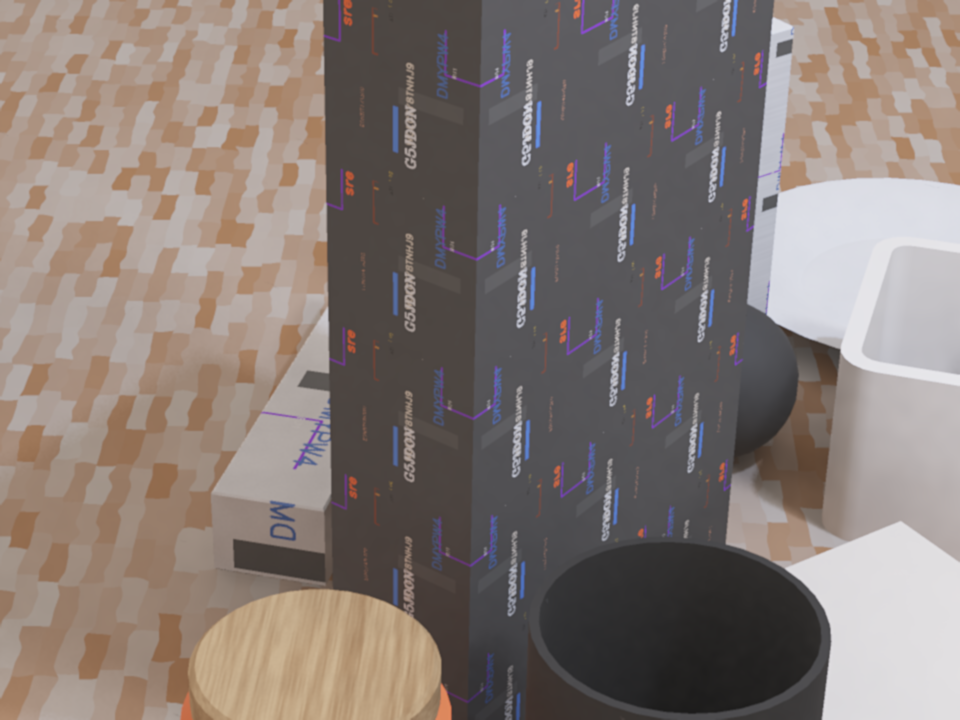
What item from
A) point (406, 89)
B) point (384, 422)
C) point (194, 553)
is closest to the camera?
point (406, 89)

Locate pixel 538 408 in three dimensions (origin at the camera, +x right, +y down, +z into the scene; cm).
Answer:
(1.9, 1.6, 73.7)

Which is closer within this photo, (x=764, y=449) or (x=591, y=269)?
(x=591, y=269)

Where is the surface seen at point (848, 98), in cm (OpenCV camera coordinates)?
(20.6, -14.6, 128.5)

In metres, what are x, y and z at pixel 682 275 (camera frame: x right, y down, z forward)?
(0.069, -0.029, 0.788)

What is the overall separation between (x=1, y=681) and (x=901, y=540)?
334 millimetres

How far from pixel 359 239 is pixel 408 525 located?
0.100 m

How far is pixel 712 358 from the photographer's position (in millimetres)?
829

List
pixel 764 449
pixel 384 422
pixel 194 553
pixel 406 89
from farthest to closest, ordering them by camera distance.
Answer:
pixel 764 449, pixel 194 553, pixel 384 422, pixel 406 89

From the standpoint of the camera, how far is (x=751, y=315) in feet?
3.078

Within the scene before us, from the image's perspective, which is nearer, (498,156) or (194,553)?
(498,156)

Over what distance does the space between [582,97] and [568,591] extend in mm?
153

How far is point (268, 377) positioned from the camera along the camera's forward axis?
1014mm

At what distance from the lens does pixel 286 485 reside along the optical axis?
877 millimetres

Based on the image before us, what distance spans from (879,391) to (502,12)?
29.3 centimetres

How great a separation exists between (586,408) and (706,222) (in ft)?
0.265

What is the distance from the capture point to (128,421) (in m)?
0.981

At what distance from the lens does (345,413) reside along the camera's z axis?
29.19 inches

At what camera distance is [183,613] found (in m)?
0.865

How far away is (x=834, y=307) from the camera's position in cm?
107.0

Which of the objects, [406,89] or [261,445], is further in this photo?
[261,445]

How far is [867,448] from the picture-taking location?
2.921ft

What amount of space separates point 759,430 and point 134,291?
1.040 feet
